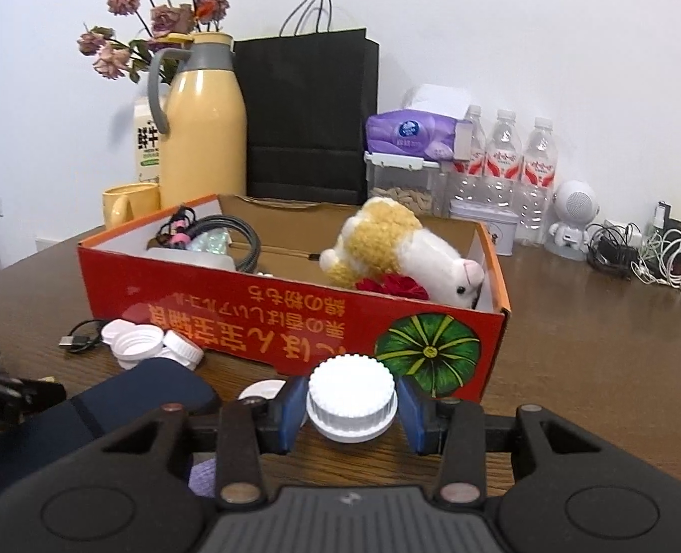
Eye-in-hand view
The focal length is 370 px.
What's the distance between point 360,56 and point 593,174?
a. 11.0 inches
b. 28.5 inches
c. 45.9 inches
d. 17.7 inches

d

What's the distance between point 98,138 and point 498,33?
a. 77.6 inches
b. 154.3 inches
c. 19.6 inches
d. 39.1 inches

d

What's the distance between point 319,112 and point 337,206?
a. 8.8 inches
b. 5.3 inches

a

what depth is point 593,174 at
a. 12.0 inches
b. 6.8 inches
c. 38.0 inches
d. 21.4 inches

d

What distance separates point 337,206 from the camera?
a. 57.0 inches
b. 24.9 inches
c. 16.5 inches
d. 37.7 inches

c

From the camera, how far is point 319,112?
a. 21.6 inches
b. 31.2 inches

a

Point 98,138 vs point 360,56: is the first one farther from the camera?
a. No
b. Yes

b

